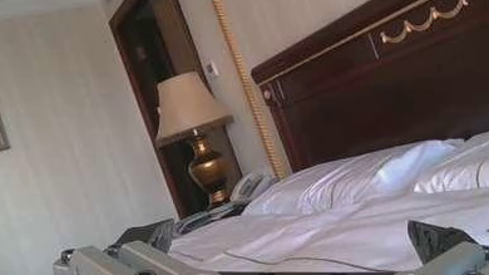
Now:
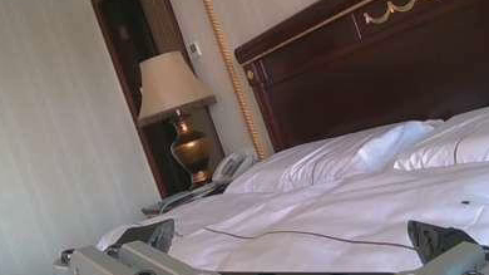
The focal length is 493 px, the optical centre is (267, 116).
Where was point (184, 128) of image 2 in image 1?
[202, 148]
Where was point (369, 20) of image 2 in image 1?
[386, 40]
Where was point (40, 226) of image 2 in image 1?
[60, 247]
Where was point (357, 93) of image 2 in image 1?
[375, 112]
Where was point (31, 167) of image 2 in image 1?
[51, 188]
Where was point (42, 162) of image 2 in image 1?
[61, 183]
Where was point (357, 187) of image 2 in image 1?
[379, 212]
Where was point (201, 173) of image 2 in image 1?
[219, 193]
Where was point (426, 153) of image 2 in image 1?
[447, 176]
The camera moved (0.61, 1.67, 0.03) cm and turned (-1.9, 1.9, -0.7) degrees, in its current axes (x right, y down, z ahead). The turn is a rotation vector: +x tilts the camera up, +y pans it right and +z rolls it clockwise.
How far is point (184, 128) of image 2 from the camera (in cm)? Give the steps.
Match in image 1: (202, 148)
Lens distortion: small
Corrected for the turn = (202, 148) rotated by (1.9, -1.9, 0.7) degrees = (185, 131)
Shift in y = 131 - 128 = 3 px, too small to triangulate
Depth by eye ≈ 263.4 cm
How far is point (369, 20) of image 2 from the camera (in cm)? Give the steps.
Match in image 1: (386, 40)
Lens distortion: small
Corrected for the turn = (386, 40) rotated by (1.9, -1.9, 0.7) degrees = (370, 25)
Shift in y = 25 - 20 = 5 px, too small to triangulate
Depth by eye ≈ 170.4 cm
